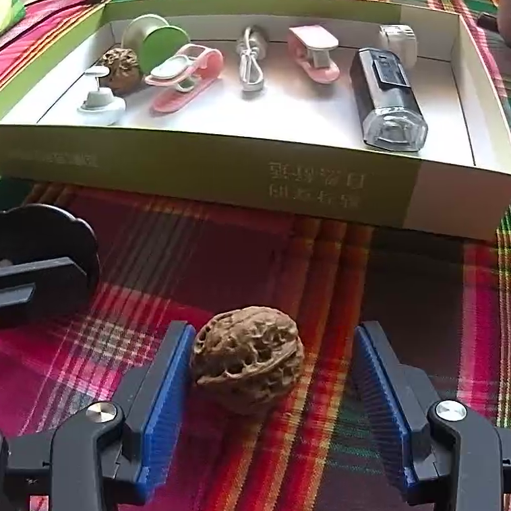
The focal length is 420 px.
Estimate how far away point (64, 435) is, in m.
0.066
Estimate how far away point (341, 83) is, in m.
0.217
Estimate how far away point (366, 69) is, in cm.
19.1
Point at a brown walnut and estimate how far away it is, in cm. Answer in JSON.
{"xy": [249, 366], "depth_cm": 10.2}
